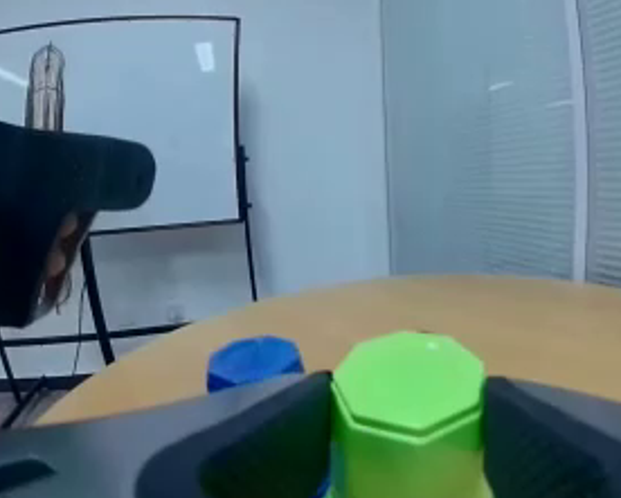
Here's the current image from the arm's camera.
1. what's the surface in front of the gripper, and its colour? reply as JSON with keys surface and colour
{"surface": "table", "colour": "light brown"}
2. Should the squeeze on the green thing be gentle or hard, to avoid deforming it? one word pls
Gentle
3. depth from camera for the upturned bright green cup located at [412, 483]
8.6 centimetres
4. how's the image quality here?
a bit soft and low-res
5. Now find how far the upturned bright green cup located at [412, 483] is from the point at [561, 89].
86.3 centimetres
